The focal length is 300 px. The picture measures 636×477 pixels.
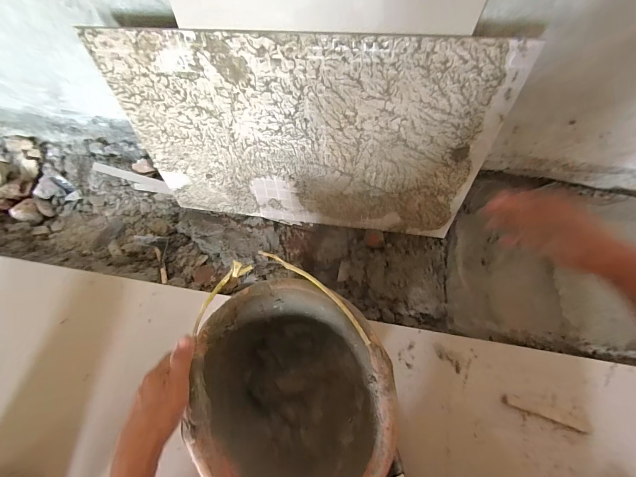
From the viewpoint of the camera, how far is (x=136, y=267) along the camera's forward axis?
0.662 metres

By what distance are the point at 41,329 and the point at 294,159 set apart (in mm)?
604

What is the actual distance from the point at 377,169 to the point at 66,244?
75.7 cm

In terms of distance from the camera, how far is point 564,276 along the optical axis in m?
0.580

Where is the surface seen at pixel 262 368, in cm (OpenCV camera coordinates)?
(-9.8, 22.9, 52.0)

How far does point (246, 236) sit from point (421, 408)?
19.06 inches

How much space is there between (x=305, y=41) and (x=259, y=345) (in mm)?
480

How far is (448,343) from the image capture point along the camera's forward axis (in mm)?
556

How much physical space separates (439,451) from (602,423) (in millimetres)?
293

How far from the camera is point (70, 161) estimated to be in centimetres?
78.3

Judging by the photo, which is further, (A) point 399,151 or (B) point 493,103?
(A) point 399,151

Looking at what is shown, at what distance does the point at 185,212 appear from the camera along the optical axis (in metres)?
0.725

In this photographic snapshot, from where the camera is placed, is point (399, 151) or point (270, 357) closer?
point (399, 151)

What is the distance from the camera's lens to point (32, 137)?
0.817 metres

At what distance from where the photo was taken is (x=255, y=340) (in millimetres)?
538

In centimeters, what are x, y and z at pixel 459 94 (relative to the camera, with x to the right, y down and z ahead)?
(18.7, -19.1, 38.9)

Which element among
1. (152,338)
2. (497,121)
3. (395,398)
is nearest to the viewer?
(395,398)

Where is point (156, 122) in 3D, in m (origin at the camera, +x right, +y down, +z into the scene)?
(-0.281, -0.203, 0.513)

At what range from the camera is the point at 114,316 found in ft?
1.956

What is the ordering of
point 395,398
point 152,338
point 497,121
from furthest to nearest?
point 152,338 > point 497,121 > point 395,398

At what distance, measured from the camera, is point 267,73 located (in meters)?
0.410

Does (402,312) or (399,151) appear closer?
(399,151)

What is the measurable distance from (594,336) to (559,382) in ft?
0.372
